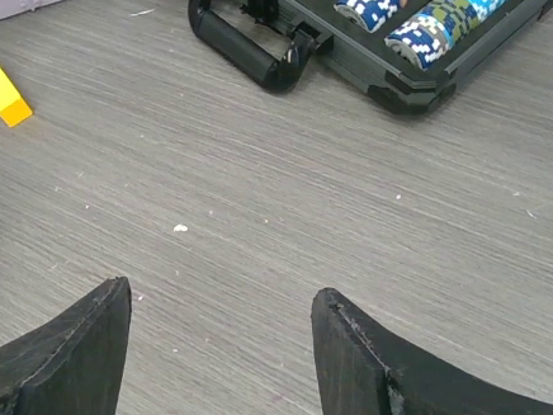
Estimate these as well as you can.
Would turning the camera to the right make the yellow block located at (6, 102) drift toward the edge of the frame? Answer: Yes.
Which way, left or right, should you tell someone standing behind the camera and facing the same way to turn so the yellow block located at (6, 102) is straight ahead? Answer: Left.
